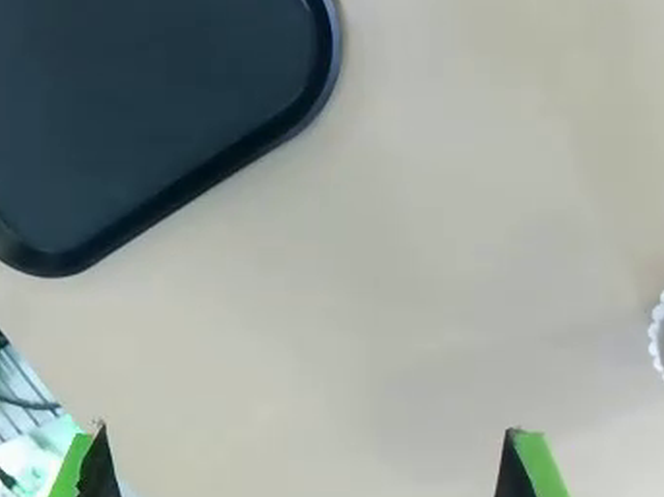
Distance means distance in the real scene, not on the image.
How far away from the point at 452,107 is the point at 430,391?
0.17 m

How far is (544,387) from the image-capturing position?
398 mm

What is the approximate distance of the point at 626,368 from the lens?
385mm

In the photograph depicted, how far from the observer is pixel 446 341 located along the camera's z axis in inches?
15.73

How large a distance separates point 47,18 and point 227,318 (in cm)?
19.7

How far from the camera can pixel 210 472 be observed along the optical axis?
0.47 m

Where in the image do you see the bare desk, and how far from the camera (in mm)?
(541, 70), 334 mm

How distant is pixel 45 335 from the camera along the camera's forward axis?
0.43 metres

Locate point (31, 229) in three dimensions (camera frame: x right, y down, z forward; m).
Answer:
(-0.174, -0.012, 0.386)

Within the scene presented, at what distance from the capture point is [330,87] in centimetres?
33.1

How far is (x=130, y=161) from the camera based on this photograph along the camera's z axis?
357mm

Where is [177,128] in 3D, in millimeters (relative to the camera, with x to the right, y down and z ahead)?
(-77, -61, 346)

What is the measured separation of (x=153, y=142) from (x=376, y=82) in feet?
0.38

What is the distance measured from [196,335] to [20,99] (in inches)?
6.76

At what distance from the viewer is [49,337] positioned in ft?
1.40
